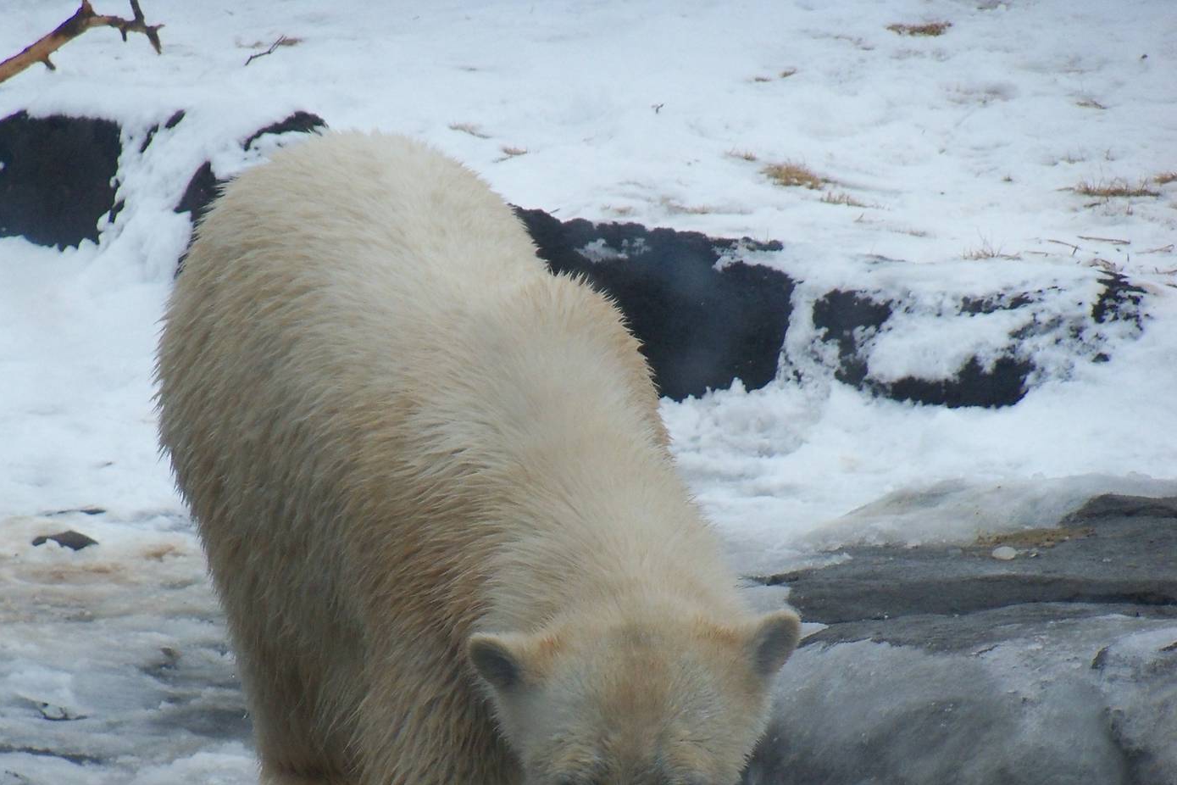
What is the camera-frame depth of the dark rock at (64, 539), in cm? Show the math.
Opposite edges: (35, 537), (96, 544)
True size across the line of sight ≈ 10.1 cm
Size in pixels = √((96 - 35)² + (544 - 537)²) = 61 px
Focal length ≈ 8070 px
Depth = focal length · true size / size in pixels = 8070 · 10.1 / 61 = 1336.2 cm
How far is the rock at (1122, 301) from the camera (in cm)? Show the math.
Opposite edges: (1092, 303), (1142, 303)
True size across the line of sight ≈ 8.7 cm
Size in pixels = 1142 - 1092 = 50 px
Depth = focal length · true size / size in pixels = 8070 · 8.7 / 50 = 1404.2 cm
